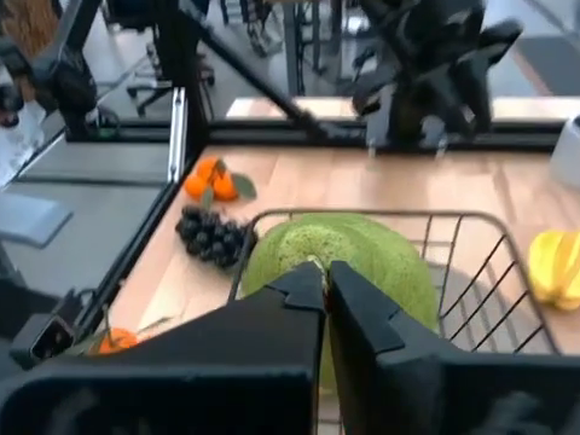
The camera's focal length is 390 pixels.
* **lens-to-spot at (540, 125) distance (mm):** 630
* **lens-to-spot at (508, 71) distance (mm):** 2716
* **lens-to-spot at (351, 317) distance (mm):** 74
* **lens-to-spot at (59, 224) distance (mm):** 634
* **lens-to-spot at (99, 232) distance (mm):** 583
* **lens-to-spot at (46, 56) distance (mm):** 627
